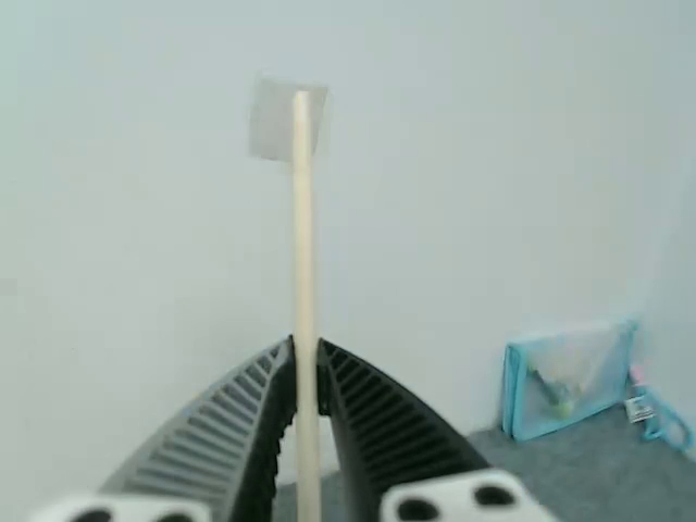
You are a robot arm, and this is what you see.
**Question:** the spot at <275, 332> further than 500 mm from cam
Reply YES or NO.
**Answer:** NO

